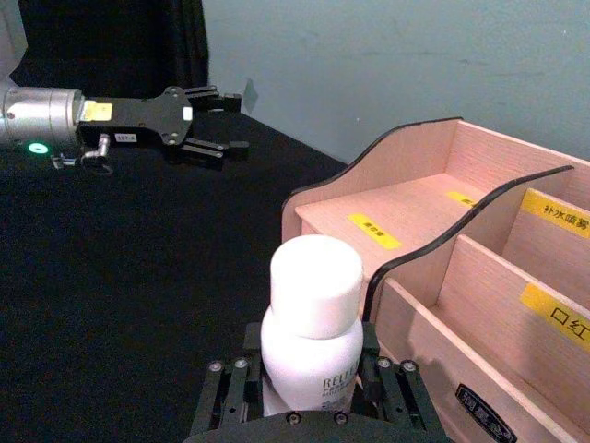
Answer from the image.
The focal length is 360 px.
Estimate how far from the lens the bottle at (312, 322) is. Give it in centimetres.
12.3 cm
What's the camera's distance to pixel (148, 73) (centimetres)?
87.9 cm
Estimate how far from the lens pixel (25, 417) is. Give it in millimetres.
231 mm
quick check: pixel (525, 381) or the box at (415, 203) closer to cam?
pixel (525, 381)
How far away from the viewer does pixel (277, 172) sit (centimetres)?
56.9 cm
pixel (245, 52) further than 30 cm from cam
yes
